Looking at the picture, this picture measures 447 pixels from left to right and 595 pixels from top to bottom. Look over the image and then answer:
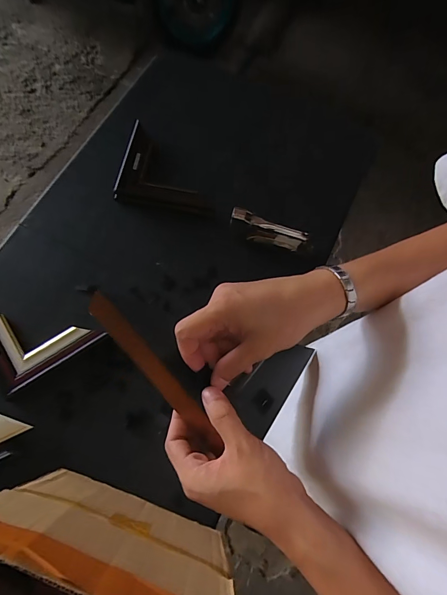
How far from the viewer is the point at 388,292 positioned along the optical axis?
1.016ft

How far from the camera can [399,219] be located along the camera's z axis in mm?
1626

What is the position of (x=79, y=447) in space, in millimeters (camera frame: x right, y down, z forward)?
(-242, 251, 570)

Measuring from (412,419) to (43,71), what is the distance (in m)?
2.244

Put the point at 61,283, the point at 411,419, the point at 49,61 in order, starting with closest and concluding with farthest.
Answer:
the point at 411,419, the point at 61,283, the point at 49,61

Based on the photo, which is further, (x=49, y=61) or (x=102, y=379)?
(x=49, y=61)

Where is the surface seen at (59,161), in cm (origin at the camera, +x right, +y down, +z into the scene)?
(-76.4, -63.5, 157.5)

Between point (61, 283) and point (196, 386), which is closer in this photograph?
point (196, 386)

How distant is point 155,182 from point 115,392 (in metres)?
0.449

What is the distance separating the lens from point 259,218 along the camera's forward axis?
63.5cm

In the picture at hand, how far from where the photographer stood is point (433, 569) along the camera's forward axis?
0.215 metres

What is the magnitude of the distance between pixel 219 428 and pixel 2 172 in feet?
5.750

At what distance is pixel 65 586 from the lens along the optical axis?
0.904 ft

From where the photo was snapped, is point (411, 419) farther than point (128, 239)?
No

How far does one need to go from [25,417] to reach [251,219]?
0.519 meters

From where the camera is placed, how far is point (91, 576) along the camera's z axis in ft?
0.972

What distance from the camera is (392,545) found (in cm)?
24.5

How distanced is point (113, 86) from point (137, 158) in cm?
143.5

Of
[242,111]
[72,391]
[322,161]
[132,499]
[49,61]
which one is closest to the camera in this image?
[132,499]

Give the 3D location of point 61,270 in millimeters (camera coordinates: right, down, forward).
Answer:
(-321, -53, 669)

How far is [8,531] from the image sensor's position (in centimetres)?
31.4

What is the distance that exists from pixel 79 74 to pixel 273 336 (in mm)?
2047

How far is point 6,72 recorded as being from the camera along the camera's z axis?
1.729 m
